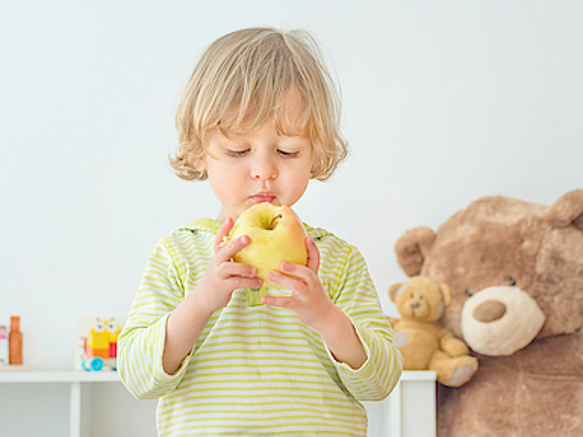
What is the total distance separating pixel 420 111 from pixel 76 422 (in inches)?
45.2

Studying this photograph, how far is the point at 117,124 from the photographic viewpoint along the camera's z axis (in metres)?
2.02

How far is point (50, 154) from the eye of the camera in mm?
1989

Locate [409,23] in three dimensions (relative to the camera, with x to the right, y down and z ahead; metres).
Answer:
(0.31, -0.52, 2.09)

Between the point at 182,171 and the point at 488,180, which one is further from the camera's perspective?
the point at 488,180

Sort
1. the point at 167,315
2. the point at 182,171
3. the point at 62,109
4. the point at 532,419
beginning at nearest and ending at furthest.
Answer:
the point at 167,315 < the point at 182,171 < the point at 532,419 < the point at 62,109

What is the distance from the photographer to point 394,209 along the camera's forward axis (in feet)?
6.60

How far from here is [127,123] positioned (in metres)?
2.02

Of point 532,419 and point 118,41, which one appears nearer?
point 532,419

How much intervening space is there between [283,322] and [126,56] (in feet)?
4.49

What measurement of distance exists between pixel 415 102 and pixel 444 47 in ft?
0.55

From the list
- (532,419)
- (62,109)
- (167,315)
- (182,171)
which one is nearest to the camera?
(167,315)

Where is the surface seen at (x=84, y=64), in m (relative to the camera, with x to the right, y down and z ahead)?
(-0.54, -0.40, 2.03)

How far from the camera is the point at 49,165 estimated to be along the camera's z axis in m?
1.99

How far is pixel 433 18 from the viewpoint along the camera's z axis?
210cm

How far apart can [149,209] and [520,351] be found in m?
0.96

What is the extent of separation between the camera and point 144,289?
847 mm

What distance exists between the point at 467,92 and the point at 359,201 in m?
0.41

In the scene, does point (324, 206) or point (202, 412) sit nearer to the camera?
point (202, 412)

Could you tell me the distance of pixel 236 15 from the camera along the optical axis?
207 cm

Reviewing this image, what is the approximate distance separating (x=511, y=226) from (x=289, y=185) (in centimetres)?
100

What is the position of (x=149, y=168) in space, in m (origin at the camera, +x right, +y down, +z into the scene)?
(-0.37, -0.13, 2.01)

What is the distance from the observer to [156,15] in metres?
2.06
